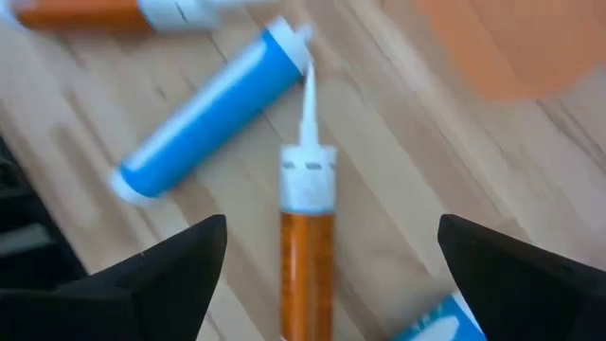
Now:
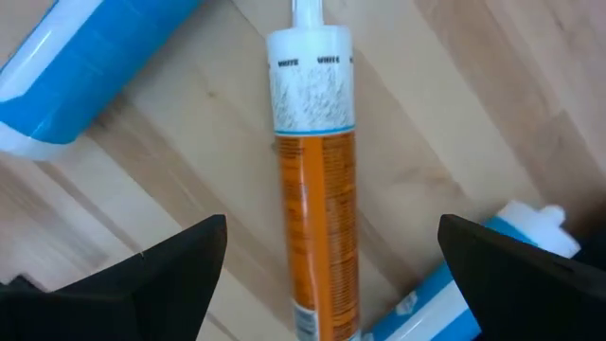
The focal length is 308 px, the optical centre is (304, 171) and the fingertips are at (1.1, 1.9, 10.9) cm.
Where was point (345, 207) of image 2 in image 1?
[322, 267]
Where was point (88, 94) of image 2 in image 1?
[174, 169]
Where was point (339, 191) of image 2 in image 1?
[317, 255]
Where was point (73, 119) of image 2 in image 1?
[162, 184]
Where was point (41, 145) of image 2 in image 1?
[140, 196]
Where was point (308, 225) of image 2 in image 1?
[294, 276]
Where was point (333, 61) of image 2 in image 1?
[317, 168]
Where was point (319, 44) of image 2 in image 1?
[310, 157]
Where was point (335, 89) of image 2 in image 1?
[317, 186]
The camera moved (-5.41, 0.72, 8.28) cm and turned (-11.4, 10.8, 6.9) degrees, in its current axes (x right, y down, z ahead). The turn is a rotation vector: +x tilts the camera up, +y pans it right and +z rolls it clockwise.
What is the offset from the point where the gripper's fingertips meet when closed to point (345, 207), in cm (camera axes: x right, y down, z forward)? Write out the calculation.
Match in image 1: (322, 267)
Lens distortion: small
Corrected for the turn = (322, 267) rotated by (11.4, -10.8, -6.9) degrees = (272, 204)
Parallax in x = 272 - 345 = -73 px
Pixels from centre = 272 - 304 = -32 px
Depth = (focal length * move right - pixels from centre * move ahead) / parallax = (308 * (-5.41) - (-32) * 8.28) / (-73) = (-1666.28 - (-264.96)) / (-73) = -1401.32 / (-73) = 19.2 cm
Right of the camera = (x - centre x) * depth / focal length = (345 - 304) * 19.2 / 308 = 2.6 cm
Down from the camera = (y - centre y) * depth / focal length = (207 - 171) * 19.2 / 308 = 2.2 cm
From the fingertips = (right, down, depth) - fingertips = (2.6, 2.2, 19.2) - (1.1, 1.9, 10.9) = (1.5, 0.3, 8.3) cm
Between the fingers? no
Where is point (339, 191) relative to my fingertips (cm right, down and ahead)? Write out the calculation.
Match in image 1: (317, 255)
Lens distortion: small
Corrected for the turn = (317, 255) rotated by (11.4, -10.8, -6.9) degrees = (265, 193)
Parallax in x = 265 - 339 = -74 px
Pixels from centre = 265 - 304 = -39 px
Depth = (focal length * move right - pixels from centre * move ahead) / parallax = (308 * (-5.41) - (-39) * 8.28) / (-74) = (-1666.28 - (-322.92)) / (-74) = -1343.36 / (-74) = 18.2 cm
Right of the camera = (x - centre x) * depth / focal length = (339 - 304) * 18.2 / 308 = 2.1 cm
Down from the camera = (y - centre y) * depth / focal length = (191 - 171) * 18.2 / 308 = 1.2 cm
From the fingertips = (right, down, depth) - fingertips = (2.1, 1.2, 18.2) - (1.1, 1.9, 10.9) = (1.0, -0.7, 7.3) cm
Between the fingers? no
